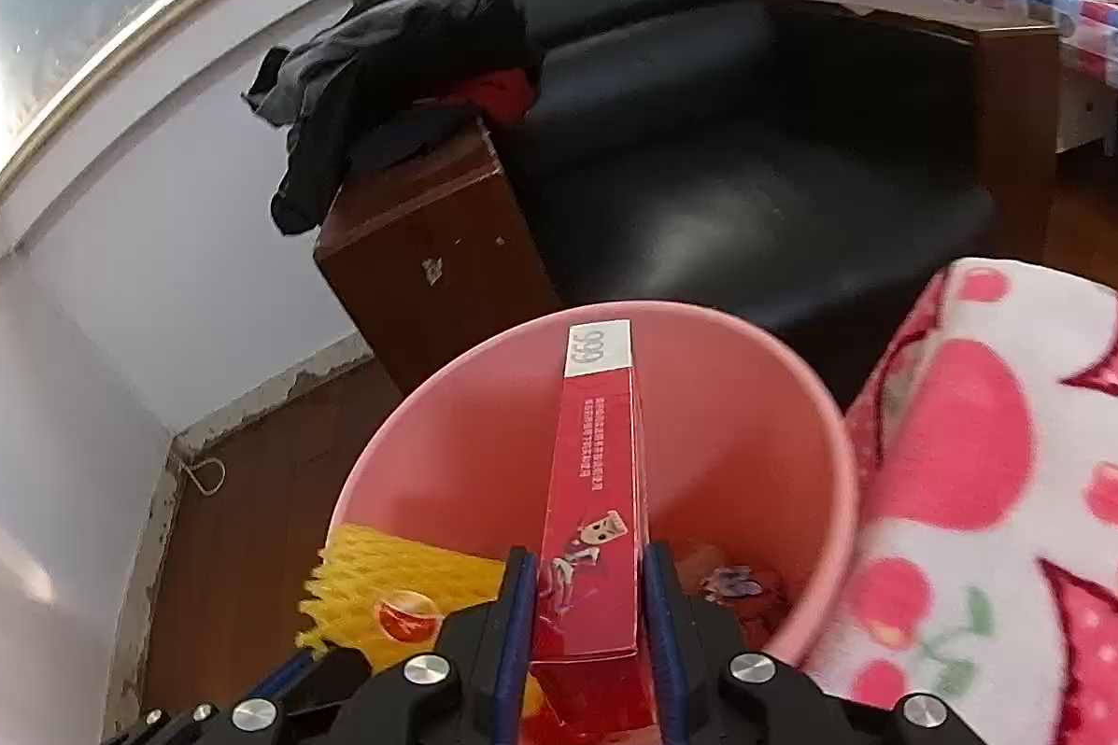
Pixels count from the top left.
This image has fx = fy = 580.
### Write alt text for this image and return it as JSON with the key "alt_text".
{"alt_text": "A robotic gripper holding a slim red box above a pink bucket in a room with a black seat"}

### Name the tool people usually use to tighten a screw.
A screwdriver

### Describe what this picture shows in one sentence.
A gripper holds a long red box over a pink bucket, with a black seat, a pile of dark clothing and a pink-and-white patterned fabric nearby.

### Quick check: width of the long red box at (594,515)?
2.4 centimeters

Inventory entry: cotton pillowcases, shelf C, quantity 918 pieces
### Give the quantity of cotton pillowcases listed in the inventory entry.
918 pieces

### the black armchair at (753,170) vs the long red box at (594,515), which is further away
The black armchair

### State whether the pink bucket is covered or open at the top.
Open at the top

